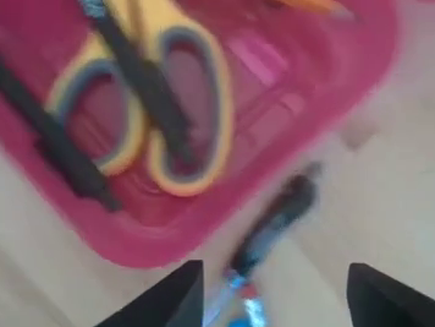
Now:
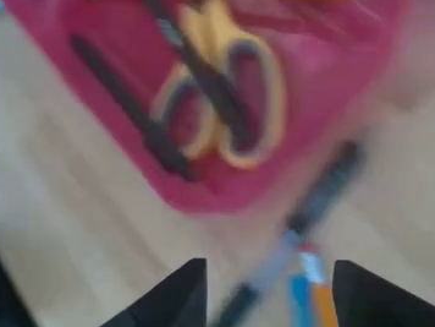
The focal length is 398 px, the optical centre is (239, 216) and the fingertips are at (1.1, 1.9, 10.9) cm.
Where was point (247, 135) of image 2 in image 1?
[186, 151]
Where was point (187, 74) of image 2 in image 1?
[106, 54]
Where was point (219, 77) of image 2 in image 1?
[150, 65]
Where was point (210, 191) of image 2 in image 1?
[137, 226]
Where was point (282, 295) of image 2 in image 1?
out of view
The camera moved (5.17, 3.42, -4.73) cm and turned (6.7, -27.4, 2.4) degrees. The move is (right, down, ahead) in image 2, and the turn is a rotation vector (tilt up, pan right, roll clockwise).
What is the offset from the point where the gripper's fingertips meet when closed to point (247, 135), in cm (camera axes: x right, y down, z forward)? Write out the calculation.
In image 1: (186, 151)
Lens distortion: small
Corrected for the turn = (186, 151) rotated by (-6.7, 27.4, -2.4) degrees = (380, 195)
Disparity in x = 380 - 247 = 133 px
Pixels from centre = 380 - 239 = 141 px
Depth = (focal length × move right - pixels from centre × move ahead) / disparity = (398 × 5.17 - 141 × (-4.73)) / 133 = (2057.66 - (-666.93)) / 133 = 2724.59 / 133 = 20.5 cm
Right of the camera = (x - centre x) × depth / focal length = (247 - 239) × 20.5 / 398 = 0.4 cm
Down from the camera = (y - centre y) × depth / focal length = (135 - 216) × 20.5 / 398 = -4.2 cm
From the fingertips = (right, down, depth) - fingertips = (0.4, -4.2, 20.5) - (1.1, 1.9, 10.9) = (-0.7, -6.1, 9.6) cm
Between the fingers? no
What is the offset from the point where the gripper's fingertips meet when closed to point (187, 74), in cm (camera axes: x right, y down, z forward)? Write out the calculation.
In image 1: (106, 54)
Lens distortion: small
Corrected for the turn = (106, 54) rotated by (-6.7, 27.4, -2.4) degrees = (298, 114)
Disparity in x = 298 - 187 = 111 px
Pixels from centre = 298 - 239 = 59 px
Depth = (focal length × move right - pixels from centre × move ahead) / disparity = (398 × 5.17 - 59 × (-4.73)) / 111 = (2057.66 - (-279.07)) / 111 = 2336.73 / 111 = 21.1 cm
Right of the camera = (x - centre x) × depth / focal length = (187 - 239) × 21.1 / 398 = -2.8 cm
Down from the camera = (y - centre y) × depth / focal length = (74 - 216) × 21.1 / 398 = -7.5 cm
From the fingertips = (right, down, depth) - fingertips = (-2.8, -7.5, 21.1) - (1.1, 1.9, 10.9) = (-3.9, -9.4, 10.2) cm
Between the fingers? no
